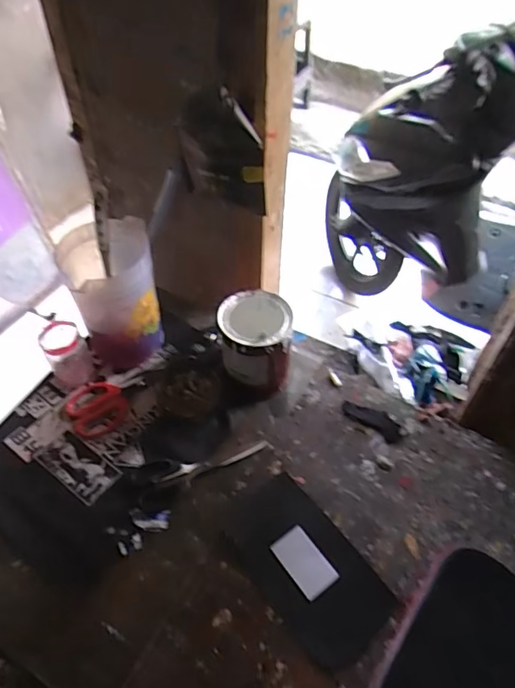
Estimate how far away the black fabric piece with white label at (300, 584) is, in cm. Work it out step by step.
Opposite edges: (242, 494), (368, 646)
Real span ≈ 25.8 cm
Span in the image = sqrt((368 - 242)^2 + (646 - 494)^2) = 197 px
Focal length ≈ 510 px
Distance = focal length * real span / span in the image = 510 * 25.8 / 197 = 66.8 cm
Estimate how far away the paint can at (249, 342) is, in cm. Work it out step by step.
Opposite edges: (257, 289), (257, 394)
Real span ≈ 16.4 cm
Span in the image = 394 - 289 = 105 px
Distance = focal length * real span / span in the image = 510 * 16.4 / 105 = 79.7 cm
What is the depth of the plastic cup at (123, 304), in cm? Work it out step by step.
Opposite edges: (108, 221), (132, 369)
Real span ≈ 23.8 cm
Span in the image = sqrt((132 - 108)^2 + (369 - 221)^2) = 150 px
Distance = focal length * real span / span in the image = 510 * 23.8 / 150 = 80.9 cm
